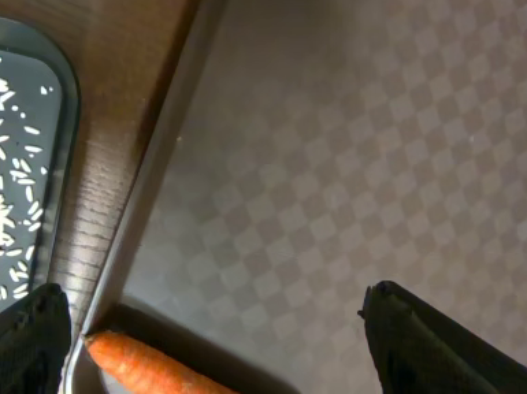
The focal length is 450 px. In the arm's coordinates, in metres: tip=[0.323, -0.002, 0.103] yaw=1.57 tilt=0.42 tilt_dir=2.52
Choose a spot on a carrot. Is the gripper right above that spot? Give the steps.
Carrot: at (138, 365)
Spot straight below the gripper: (151, 194)
Error right in the picture ≈ -0.009 m
Error up in the picture ≈ -0.069 m
Picture right, in the arm's axes = (cos(yaw), sin(yaw)) = (cos(1.57), sin(1.57)) = (0.001, 1.000)
Picture up, in the arm's axes = (-sin(yaw), cos(yaw)) = (-1.000, 0.001)
Move = error right × picture right + error up × picture up = -0.009 × (0.001, 1.000) + (-0.069) × (-1.000, 0.001) = (0.069, -0.009) m
Target = tip + move = (0.323, -0.002) + (0.069, -0.009) = (0.392, -0.011) m
Length of the move = √(0.069² + (-0.009)²) = 0.070 m
Lined up (within 0.02 m)? 0.070 ≥ 0.02, so no
